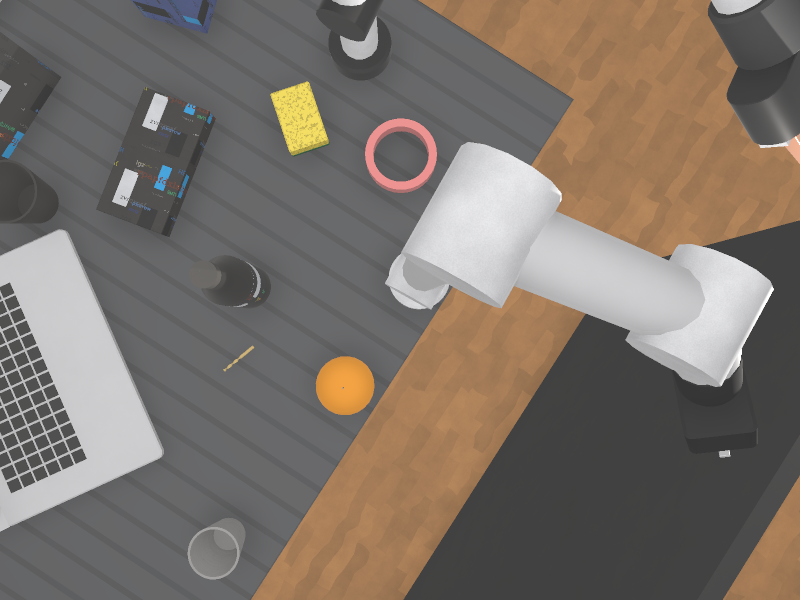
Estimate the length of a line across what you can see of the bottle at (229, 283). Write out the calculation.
Physical size ≈ 5.7 cm
Opposite edges: (226, 305), (233, 257)
Size in the image = √((233 − 226)² + (305 − 257)²) = 49 px
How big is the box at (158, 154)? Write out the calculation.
Physical size ≈ 17.6 cm
Opposite edges: (132, 222), (180, 100)
Size in the image = √((180 − 132)² + (222 − 100)²) = 131 px
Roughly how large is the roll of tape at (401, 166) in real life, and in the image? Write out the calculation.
Physical size ≈ 10.0 cm
Opposite edges: (401, 119), (401, 192)
Size in the image = 192 − 119 = 73 px
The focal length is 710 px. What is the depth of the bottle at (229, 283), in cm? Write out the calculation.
Depth = focal length × physical size ÷ size in the image = 710 × 5.7 ÷ 49 = 82.6 cm
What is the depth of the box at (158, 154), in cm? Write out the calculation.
Depth = focal length × physical size ÷ size in the image = 710 × 17.6 ÷ 131 = 95.4 cm
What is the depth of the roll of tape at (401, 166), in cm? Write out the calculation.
Depth = focal length × physical size ÷ size in the image = 710 × 10.0 ÷ 73 = 97.3 cm
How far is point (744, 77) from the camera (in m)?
0.602
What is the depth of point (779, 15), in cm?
55.1
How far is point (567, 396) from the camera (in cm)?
148.0
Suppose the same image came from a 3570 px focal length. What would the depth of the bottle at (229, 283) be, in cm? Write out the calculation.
Depth = focal length × physical size ÷ size in the image = 3570 × 5.7 ÷ 49 = 415.3 cm
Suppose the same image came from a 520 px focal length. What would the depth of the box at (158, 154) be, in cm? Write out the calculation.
Depth = focal length × physical size ÷ size in the image = 520 × 17.6 ÷ 131 = 69.9 cm
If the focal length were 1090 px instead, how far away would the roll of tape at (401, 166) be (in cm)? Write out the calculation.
Depth = focal length × physical size ÷ size in the image = 1090 × 10.0 ÷ 73 = 149.3 cm
